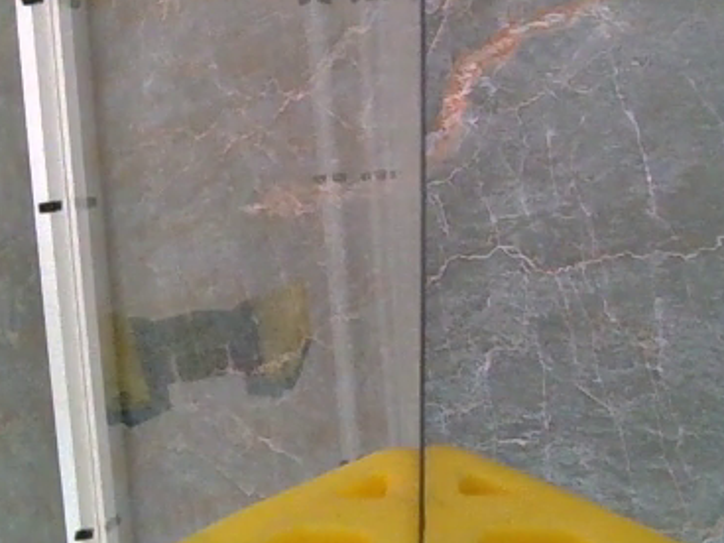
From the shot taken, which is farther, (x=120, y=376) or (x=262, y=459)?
(x=120, y=376)

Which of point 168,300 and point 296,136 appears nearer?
point 296,136

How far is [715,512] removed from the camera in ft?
0.485

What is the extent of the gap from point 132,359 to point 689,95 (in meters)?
0.267

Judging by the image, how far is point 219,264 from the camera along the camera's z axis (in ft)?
0.897

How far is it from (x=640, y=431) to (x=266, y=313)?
0.133 meters

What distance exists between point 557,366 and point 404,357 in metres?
0.049

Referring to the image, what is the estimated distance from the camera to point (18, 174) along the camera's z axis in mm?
412

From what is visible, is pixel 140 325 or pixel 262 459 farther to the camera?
pixel 140 325

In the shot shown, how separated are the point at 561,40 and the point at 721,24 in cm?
3.4

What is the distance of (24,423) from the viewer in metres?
0.466

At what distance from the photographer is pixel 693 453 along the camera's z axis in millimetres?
149

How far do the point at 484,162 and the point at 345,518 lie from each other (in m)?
0.115

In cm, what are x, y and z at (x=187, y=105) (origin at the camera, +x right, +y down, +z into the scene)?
(-6.1, -5.9, 27.3)

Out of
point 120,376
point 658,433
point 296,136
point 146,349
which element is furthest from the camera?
point 120,376

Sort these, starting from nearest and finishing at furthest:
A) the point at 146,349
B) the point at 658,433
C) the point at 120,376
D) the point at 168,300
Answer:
the point at 658,433, the point at 168,300, the point at 146,349, the point at 120,376

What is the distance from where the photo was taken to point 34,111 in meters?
0.320

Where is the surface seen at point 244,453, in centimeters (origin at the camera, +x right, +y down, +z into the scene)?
(-4.0, 6.3, 28.1)

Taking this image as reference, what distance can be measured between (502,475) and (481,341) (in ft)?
0.342

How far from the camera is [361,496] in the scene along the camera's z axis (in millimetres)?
81

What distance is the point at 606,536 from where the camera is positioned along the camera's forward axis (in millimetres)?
70

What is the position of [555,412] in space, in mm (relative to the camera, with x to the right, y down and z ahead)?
(44, 31, 173)

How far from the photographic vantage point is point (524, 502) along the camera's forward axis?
0.077 metres
